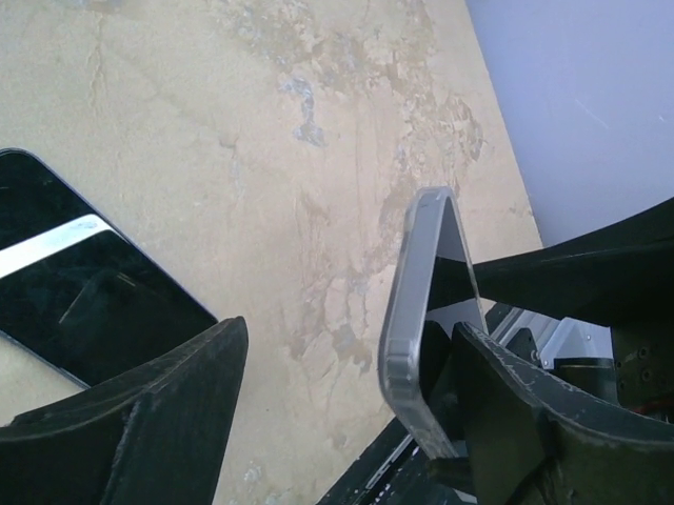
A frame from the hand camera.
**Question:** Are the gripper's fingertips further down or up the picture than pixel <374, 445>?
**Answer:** up

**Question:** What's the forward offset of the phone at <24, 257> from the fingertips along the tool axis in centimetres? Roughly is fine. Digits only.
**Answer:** 6

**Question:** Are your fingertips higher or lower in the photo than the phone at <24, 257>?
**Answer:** lower

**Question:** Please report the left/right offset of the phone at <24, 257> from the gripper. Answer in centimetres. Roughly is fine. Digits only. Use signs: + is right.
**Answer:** -16

